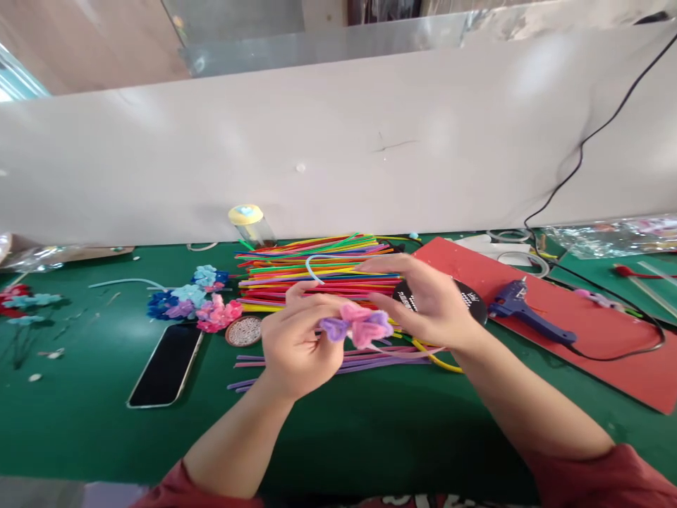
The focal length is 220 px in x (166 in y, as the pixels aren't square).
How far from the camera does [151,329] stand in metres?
0.42

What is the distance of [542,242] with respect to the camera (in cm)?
52.3

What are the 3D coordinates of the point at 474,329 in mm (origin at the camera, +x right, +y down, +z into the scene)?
(110, 81, 183)

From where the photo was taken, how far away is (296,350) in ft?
0.47

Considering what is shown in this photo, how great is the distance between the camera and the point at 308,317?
145mm

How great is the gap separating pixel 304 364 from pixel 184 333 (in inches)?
14.56

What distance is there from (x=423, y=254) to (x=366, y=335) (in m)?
0.41

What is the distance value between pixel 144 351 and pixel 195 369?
0.12 meters

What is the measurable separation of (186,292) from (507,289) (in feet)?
1.92

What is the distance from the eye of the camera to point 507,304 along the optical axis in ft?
1.24

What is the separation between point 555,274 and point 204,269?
0.71 m

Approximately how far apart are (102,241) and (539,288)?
111.9cm

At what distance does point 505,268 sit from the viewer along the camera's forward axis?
456 mm

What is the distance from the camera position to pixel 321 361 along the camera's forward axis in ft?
0.49

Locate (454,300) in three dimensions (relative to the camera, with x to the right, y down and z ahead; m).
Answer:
(0.087, 0.047, 0.171)

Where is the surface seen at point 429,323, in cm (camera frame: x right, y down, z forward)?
(6.7, 7.0, 16.8)

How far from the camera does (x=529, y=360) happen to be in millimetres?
346

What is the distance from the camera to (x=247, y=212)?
1.445ft
